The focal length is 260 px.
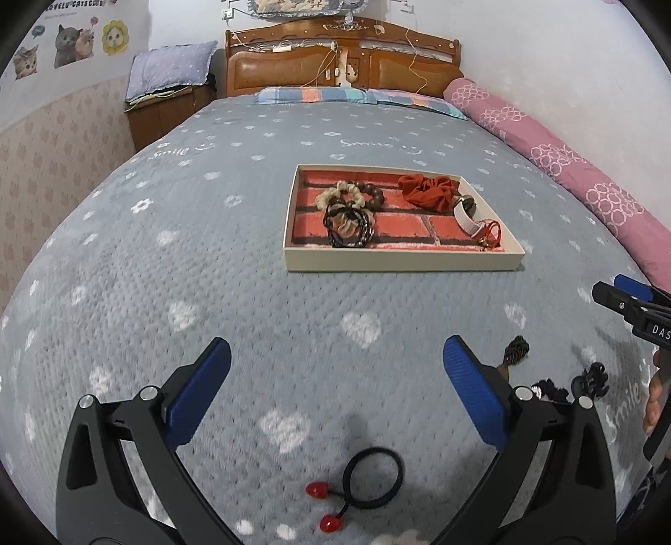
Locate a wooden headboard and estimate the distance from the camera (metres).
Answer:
[340, 69], 1.418 metres

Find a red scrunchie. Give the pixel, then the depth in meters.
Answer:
(426, 191), 0.401 meters

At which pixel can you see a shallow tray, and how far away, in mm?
(399, 264), 296 mm

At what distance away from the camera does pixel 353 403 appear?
194mm

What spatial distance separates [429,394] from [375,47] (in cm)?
208.4

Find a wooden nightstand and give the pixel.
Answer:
(159, 113)

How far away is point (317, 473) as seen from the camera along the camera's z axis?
0.484 feet

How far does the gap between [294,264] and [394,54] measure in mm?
1950

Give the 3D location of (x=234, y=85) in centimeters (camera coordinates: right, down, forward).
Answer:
(-71.0, -127.1, 138.6)

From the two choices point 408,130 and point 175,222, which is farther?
point 408,130

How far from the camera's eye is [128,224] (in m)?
0.34

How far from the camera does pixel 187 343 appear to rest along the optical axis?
8.46 inches

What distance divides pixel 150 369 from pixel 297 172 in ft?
1.22

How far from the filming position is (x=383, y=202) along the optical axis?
1.370ft

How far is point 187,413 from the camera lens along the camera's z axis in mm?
65

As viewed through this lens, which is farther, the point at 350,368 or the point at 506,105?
the point at 506,105

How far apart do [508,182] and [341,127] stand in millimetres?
566

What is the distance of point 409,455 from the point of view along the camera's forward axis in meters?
0.16

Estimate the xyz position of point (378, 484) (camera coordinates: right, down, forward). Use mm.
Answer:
(32, 162, 142)

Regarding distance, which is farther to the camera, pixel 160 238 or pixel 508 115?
pixel 508 115

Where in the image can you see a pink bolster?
(558, 168)

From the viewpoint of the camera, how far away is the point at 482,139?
942 millimetres
